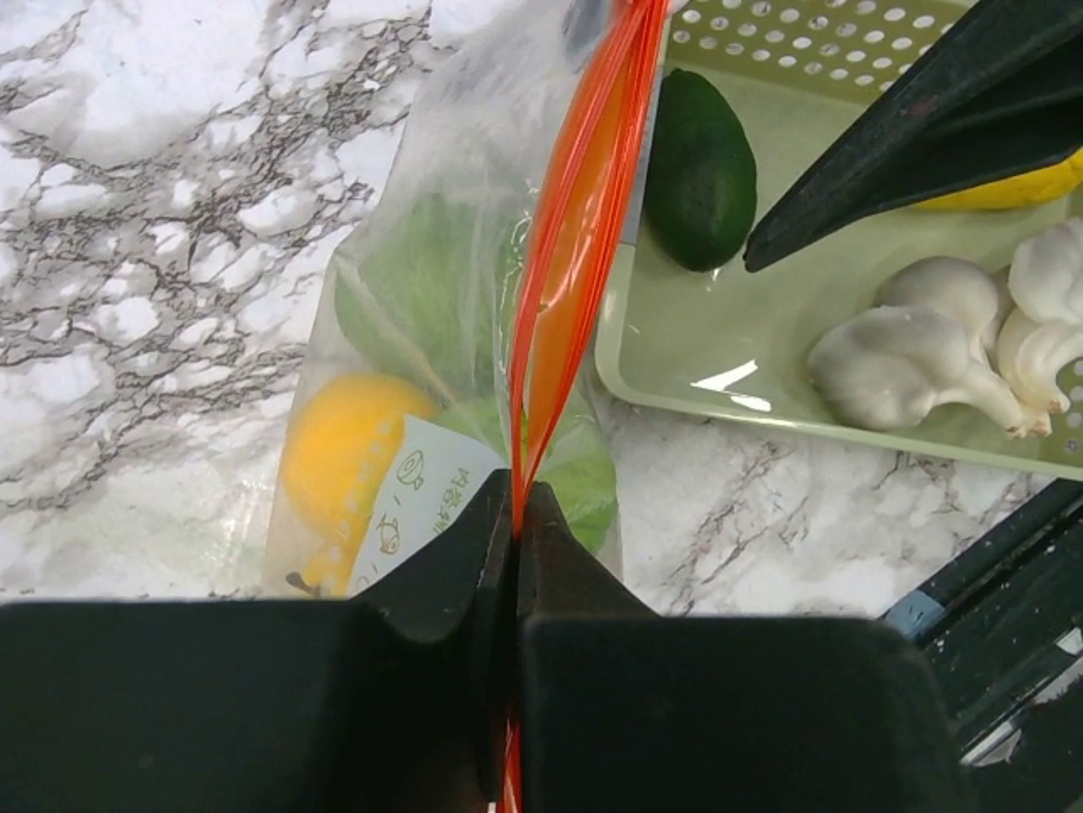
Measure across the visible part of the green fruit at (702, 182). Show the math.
Real size ~ 8.6 cm
Edges: (689, 270), (716, 90)
Size in pixels = sqrt((716 - 689)**2 + (270 - 90)**2) = 182 px
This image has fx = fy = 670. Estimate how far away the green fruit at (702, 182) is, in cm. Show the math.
Distance = focal length * real size / size in pixels = 670 * 8.6 / 182 = 31.7 cm
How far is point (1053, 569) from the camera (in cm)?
38.2
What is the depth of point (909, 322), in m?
0.308
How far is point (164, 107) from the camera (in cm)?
33.9
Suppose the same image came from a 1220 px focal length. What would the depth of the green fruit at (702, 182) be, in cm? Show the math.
Distance = focal length * real size / size in pixels = 1220 * 8.6 / 182 = 57.6 cm
